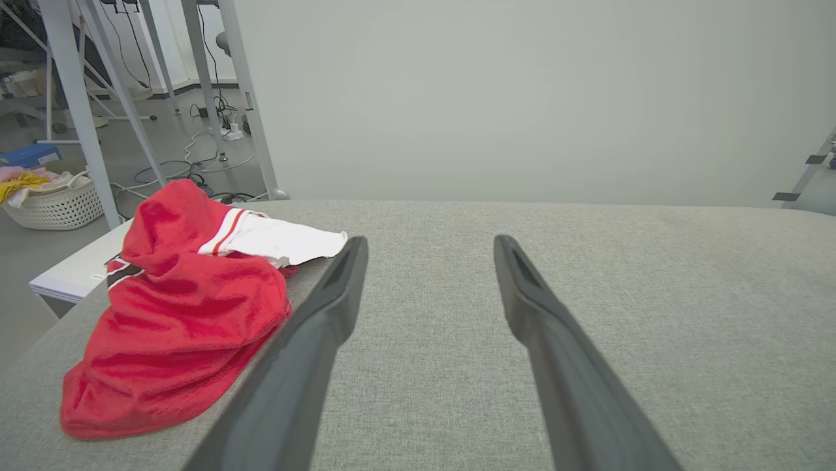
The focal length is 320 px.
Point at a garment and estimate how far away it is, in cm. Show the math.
Position in the image: (180, 307)
Opposite edges: (117, 437), (241, 210)
Apparent size = √((241 − 117)² + (437 − 210)²) = 259 px
Actual size ≈ 19.3 cm
Distance = focal length × actual size / apparent size = 320 × 19.3 / 259 = 23.8 cm
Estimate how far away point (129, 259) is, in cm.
22.7
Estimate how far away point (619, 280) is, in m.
0.31
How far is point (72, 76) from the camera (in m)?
0.72
